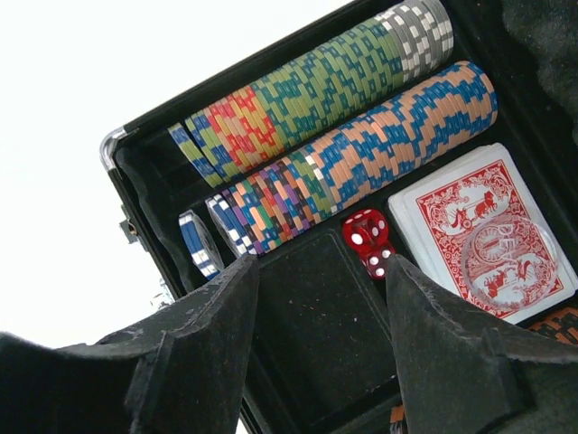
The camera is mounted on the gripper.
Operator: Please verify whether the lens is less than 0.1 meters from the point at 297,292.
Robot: no
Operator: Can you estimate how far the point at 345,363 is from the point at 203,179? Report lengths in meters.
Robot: 0.132
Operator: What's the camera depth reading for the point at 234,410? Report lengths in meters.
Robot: 0.110
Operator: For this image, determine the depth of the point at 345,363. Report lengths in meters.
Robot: 0.222
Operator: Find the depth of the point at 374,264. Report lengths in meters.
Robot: 0.205
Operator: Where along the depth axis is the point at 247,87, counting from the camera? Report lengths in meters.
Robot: 0.203
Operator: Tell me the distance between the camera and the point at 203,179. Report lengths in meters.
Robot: 0.221
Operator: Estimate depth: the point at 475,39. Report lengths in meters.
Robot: 0.195
